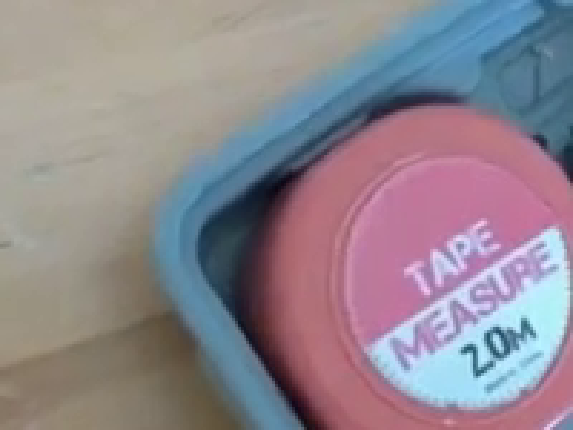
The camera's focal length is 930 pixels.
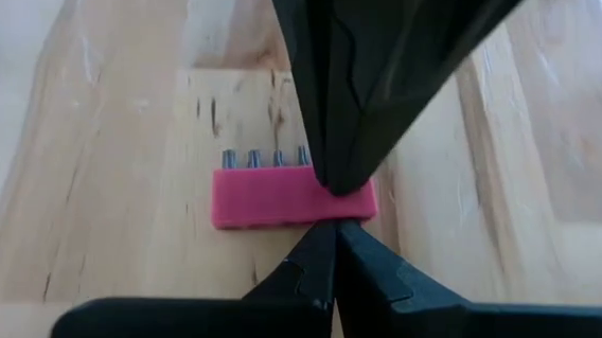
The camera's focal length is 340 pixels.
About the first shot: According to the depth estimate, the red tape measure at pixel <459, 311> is 149 mm from the camera.
